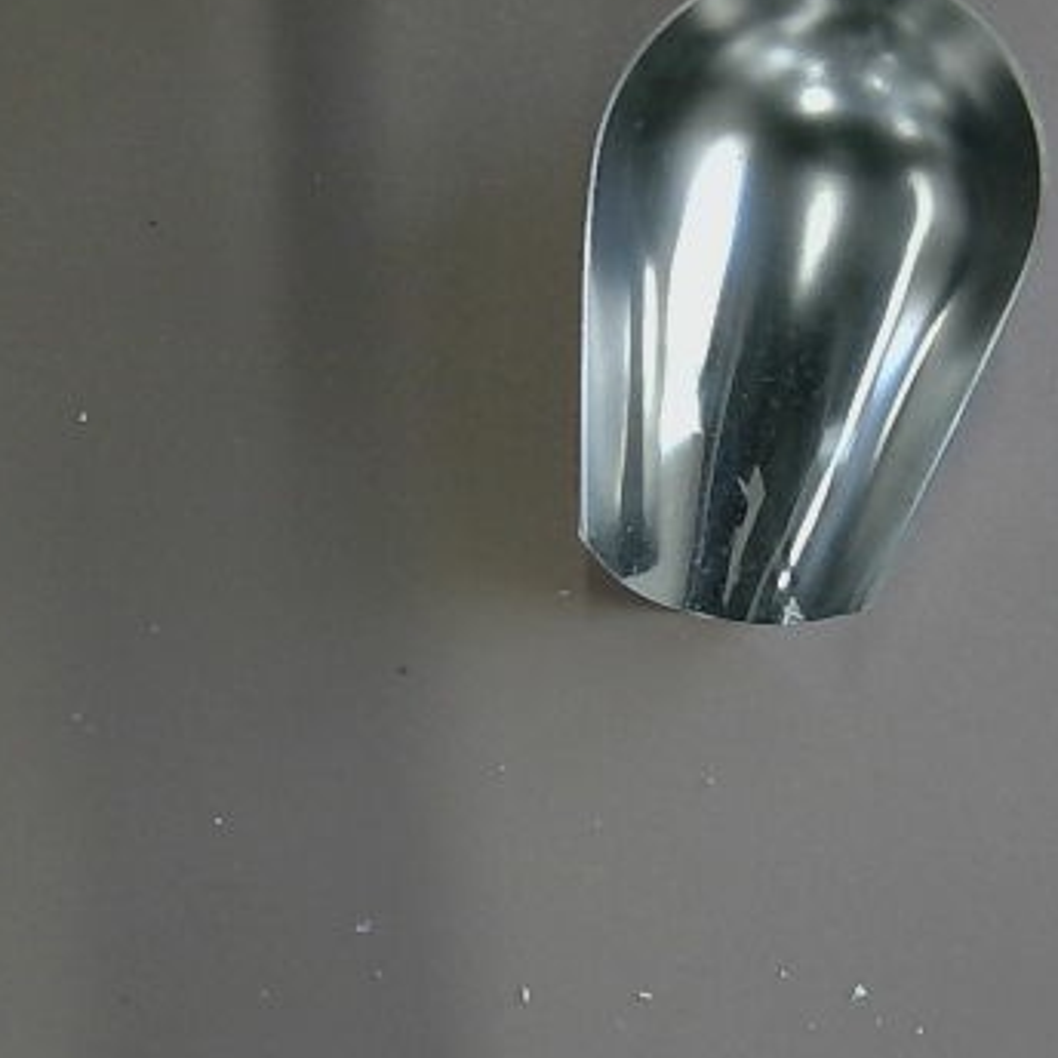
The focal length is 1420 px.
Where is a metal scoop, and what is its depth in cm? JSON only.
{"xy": [819, 149], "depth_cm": 30.5}
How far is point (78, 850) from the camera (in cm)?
34.1
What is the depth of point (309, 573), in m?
0.341
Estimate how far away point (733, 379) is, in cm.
31.6
